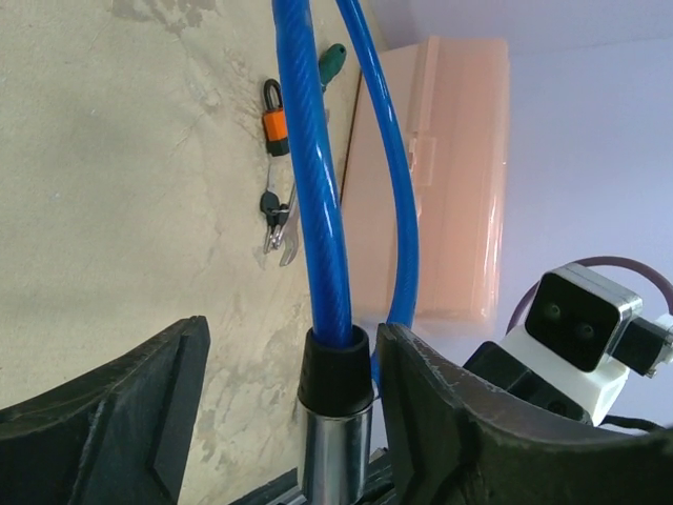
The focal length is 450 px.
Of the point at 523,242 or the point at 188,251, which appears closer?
the point at 188,251

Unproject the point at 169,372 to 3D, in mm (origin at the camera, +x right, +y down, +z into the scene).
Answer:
(-41, 30, 108)

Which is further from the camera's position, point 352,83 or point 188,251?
point 352,83

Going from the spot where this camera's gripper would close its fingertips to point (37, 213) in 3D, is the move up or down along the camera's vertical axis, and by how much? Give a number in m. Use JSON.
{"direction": "up", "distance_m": 0.047}

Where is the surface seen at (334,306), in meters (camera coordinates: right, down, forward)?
(-0.001, 0.015, 0.129)

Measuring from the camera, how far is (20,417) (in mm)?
69

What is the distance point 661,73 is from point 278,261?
69.3 centimetres

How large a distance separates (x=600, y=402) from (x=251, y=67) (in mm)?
384

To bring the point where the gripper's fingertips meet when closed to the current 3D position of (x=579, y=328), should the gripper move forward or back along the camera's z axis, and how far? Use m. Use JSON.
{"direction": "forward", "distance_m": 0.081}

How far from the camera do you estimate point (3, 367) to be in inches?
8.89

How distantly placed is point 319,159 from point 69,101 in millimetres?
210

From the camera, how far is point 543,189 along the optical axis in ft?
2.50

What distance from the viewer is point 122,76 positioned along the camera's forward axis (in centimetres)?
28.7

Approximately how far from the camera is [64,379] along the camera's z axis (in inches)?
10.22

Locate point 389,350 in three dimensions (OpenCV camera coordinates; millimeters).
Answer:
(15, 27, 127)

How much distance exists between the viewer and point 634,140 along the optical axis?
72.8cm

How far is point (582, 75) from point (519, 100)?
0.10 metres

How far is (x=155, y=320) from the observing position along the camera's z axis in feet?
1.07

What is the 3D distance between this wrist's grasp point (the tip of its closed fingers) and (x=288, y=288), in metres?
0.38

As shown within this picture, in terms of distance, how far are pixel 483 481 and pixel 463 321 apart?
52.7 cm

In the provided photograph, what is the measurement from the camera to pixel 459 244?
578mm

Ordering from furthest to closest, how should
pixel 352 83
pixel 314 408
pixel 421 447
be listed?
1. pixel 352 83
2. pixel 314 408
3. pixel 421 447

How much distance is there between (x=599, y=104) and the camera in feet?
2.49

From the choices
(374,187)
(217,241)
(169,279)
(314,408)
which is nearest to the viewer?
(314,408)

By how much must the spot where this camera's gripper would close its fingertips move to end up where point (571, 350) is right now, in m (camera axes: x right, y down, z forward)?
(0.134, 0.024, 0.086)

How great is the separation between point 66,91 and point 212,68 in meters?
0.15

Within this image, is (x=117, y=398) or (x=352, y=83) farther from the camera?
(x=352, y=83)
